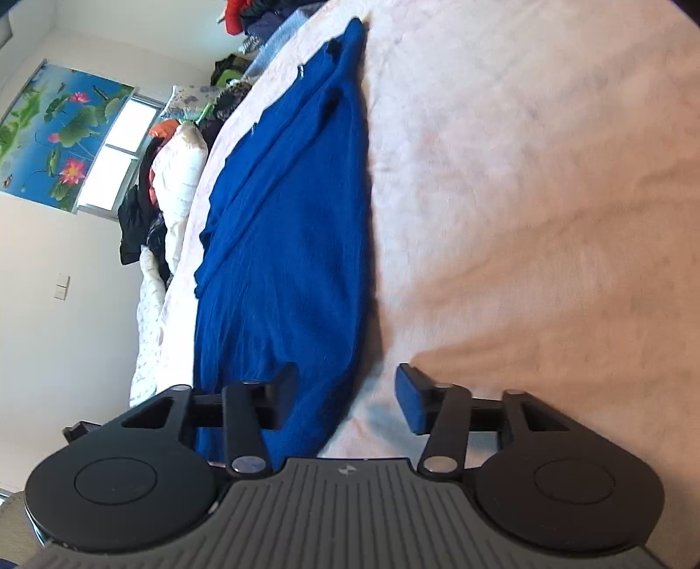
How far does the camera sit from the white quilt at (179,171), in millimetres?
885 mm.
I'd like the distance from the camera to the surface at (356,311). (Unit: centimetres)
19.9 cm.
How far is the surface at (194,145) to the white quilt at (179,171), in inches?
3.8 in.
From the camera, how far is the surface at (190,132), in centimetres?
88.3 cm.
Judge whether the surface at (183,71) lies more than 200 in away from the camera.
No.
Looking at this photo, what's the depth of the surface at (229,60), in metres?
2.148 m.
